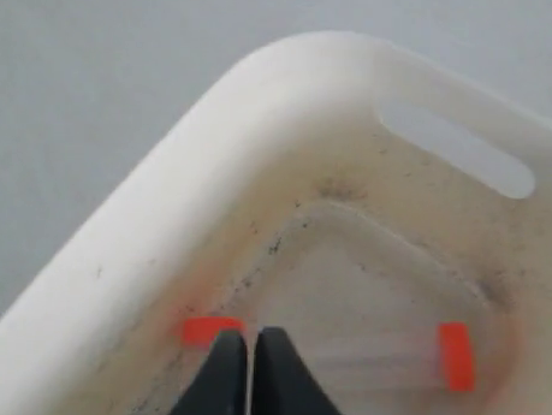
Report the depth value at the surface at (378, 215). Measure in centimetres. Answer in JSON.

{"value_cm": 36.2}

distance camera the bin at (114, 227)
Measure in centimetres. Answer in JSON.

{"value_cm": 24.5}

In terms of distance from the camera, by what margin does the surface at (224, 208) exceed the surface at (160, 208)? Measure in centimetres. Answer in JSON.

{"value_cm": 5.3}

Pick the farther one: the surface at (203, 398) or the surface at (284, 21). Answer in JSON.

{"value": "surface at (284, 21)"}

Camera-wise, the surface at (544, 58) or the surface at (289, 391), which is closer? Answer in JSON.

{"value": "surface at (289, 391)"}

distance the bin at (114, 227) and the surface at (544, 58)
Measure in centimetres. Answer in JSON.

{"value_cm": 31.0}

